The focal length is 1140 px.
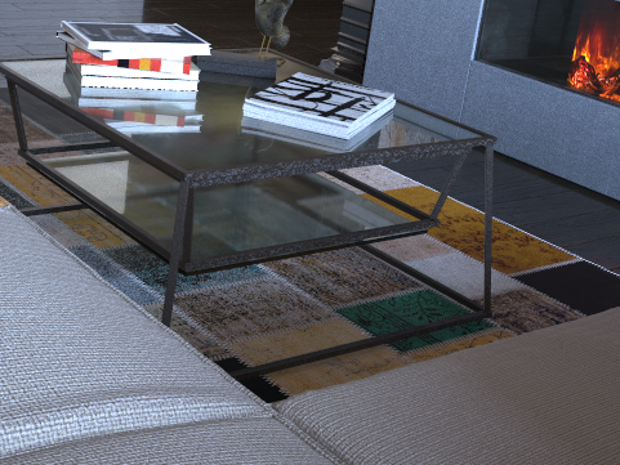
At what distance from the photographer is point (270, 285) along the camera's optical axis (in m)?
2.48

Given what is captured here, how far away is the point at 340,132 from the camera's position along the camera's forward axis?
217 centimetres

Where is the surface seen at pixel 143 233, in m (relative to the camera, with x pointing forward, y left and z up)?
(2.08, 0.30, 0.00)

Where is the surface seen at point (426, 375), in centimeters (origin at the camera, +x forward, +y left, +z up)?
(139, -14, -17)

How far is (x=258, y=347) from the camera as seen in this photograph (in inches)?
86.5

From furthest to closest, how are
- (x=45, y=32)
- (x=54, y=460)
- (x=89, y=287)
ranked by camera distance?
(x=45, y=32), (x=89, y=287), (x=54, y=460)

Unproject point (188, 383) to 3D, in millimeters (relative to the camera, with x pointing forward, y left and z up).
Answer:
(1276, 135, -167)

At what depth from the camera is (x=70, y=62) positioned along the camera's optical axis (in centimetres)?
241

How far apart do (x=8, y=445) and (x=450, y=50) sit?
2.94m

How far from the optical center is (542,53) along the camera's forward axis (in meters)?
3.54

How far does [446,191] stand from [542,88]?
1313 mm

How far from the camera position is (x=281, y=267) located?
101 inches

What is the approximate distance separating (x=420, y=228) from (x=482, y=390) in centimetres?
102

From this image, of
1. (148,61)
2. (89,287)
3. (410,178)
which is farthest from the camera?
(410,178)

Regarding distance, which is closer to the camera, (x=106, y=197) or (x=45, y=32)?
(x=106, y=197)

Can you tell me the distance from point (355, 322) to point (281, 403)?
3.50ft

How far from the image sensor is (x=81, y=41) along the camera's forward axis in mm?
2270

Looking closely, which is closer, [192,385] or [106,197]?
[192,385]

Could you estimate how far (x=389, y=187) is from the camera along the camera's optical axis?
10.6 ft

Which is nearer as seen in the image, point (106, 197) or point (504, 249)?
point (106, 197)

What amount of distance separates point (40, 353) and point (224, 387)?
0.21 meters

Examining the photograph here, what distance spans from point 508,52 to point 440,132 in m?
1.43

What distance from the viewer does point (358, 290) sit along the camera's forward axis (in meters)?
2.52
